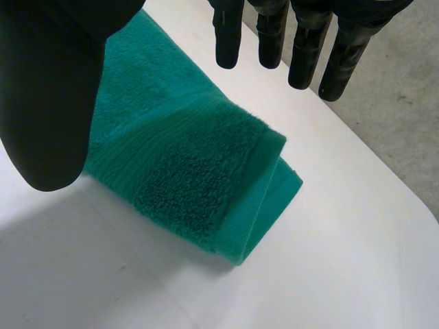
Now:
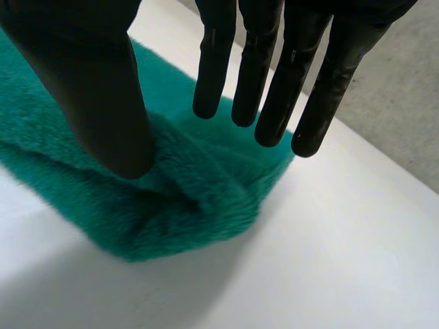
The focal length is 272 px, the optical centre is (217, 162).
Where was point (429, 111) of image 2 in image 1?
[378, 75]
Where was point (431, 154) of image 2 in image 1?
[375, 117]
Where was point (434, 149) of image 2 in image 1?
[378, 112]
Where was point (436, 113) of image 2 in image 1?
[384, 78]
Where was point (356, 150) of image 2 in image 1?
[306, 108]
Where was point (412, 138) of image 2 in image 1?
[361, 101]
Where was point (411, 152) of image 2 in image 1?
[358, 114]
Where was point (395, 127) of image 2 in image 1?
[348, 89]
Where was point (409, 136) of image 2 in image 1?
[359, 98]
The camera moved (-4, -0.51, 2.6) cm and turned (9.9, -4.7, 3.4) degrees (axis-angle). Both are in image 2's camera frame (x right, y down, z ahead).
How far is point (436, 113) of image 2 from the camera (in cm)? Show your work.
Same point in image 1: (384, 78)
Lens distortion: small
With the camera's turn undone = (384, 78) rotated by (-9.9, 4.7, -3.4) degrees = (404, 114)
Parallax in x = 404 - 436 = -32 px
Pixels from centre = 404 - 217 = 187 px
Depth = (focal length · move right - pixels from centre · move ahead) / parallax = (272 · (-4) - 187 · 2.6) / (-32) = (-1088 - 486.2) / (-32) = -1574.2 / (-32) = 49.2 cm
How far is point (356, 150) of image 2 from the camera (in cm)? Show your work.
Same point in image 1: (306, 108)
Lens distortion: small
With the camera's turn undone = (306, 108) rotated by (-9.9, 4.7, -3.4) degrees = (327, 149)
Parallax in x = 327 - 356 = -29 px
Pixels from centre = 327 - 217 = 110 px
Depth = (focal length · move right - pixels from centre · move ahead) / parallax = (272 · (-4) - 110 · 2.6) / (-29) = (-1088 - 286) / (-29) = -1374 / (-29) = 47.4 cm
